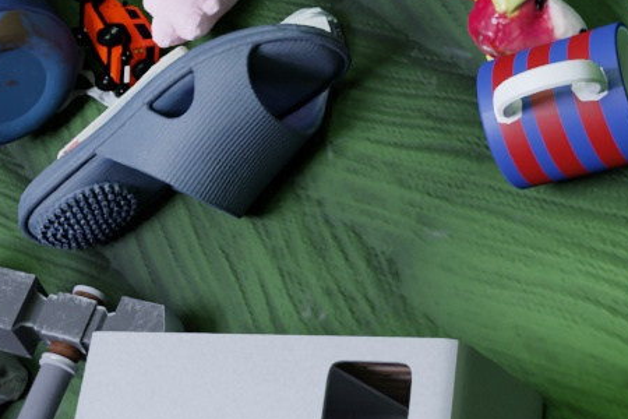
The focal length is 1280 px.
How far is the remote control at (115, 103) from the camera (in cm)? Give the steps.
Edge pixels: (57, 156), (184, 46)
Real size across the line of sight: about 11.9 cm
Size in pixels = sqrt((184 - 57)^2 + (156 - 46)^2) = 168 px
Distance from the camera = focal length * real size / size in pixels = 1280 * 11.9 / 168 = 90.7 cm
